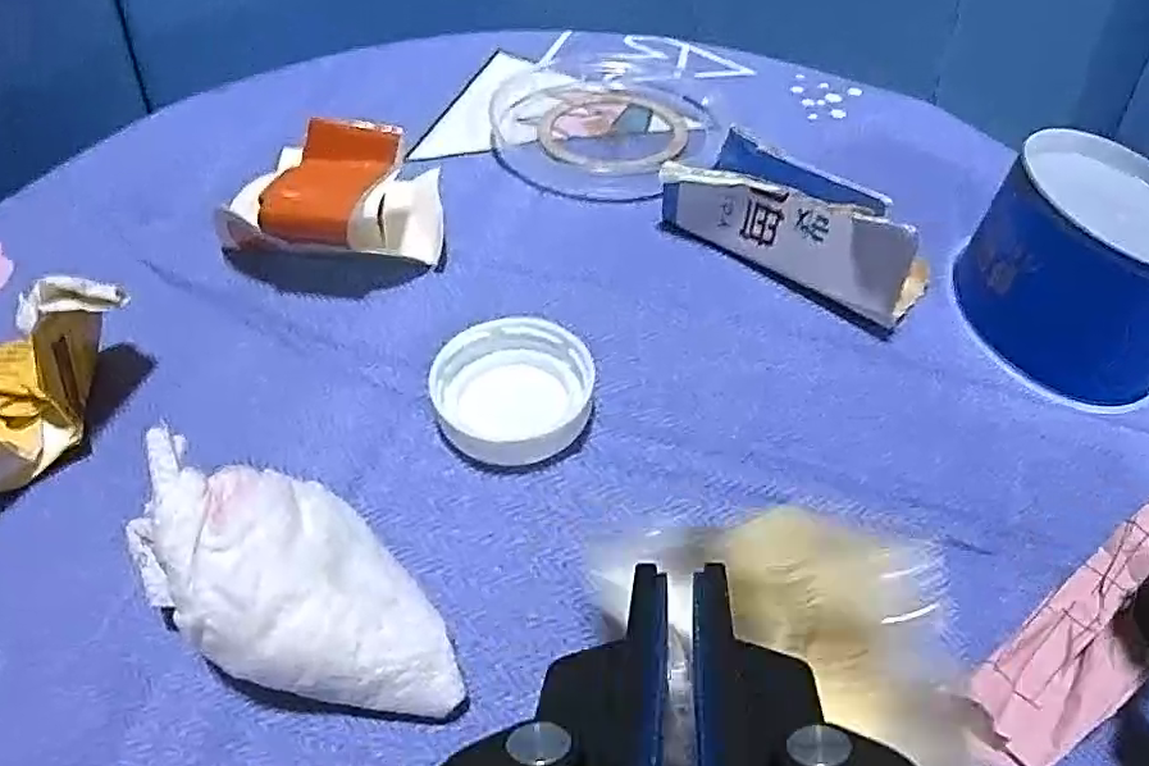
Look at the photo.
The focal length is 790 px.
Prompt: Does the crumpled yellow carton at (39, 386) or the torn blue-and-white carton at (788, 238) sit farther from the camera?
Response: I think the torn blue-and-white carton.

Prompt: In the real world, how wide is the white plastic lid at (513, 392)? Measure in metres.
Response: 0.041 m wide.

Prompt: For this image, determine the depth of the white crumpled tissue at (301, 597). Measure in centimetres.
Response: Close to 13.4 cm.

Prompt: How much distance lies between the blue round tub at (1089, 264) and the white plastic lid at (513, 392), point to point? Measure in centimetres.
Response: It's about 15.6 cm.

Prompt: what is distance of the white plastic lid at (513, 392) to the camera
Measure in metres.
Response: About 0.190 m from the camera.

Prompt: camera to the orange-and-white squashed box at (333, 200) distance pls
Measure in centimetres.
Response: Roughly 19.9 cm.

